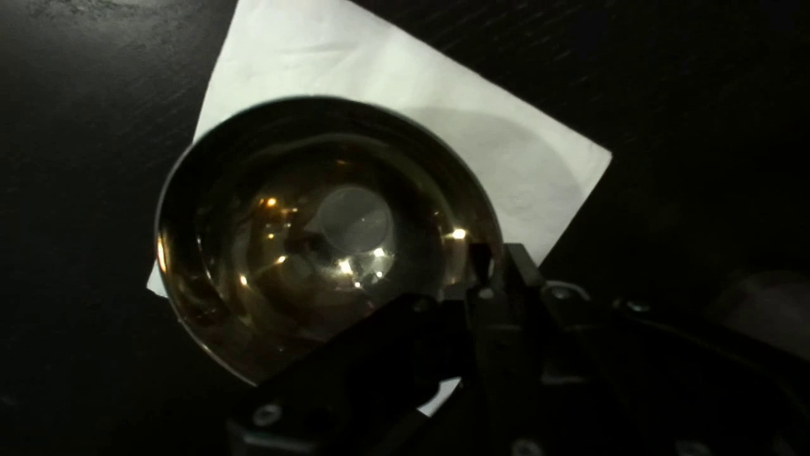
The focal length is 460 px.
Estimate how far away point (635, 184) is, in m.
0.205
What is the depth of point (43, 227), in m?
0.232
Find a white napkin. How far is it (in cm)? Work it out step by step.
Location: (524, 165)
Endpoints: (221, 53), (594, 185)
Size in the image = √((594 − 221)² + (185 − 53)²) = 396 px
True size ≈ 17.0 cm
Depth = focal length × true size / size in the image = 460 × 17.0 / 396 = 19.7 cm
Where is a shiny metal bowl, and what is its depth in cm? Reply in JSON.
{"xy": [298, 253], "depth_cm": 19.2}
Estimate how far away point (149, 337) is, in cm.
25.3
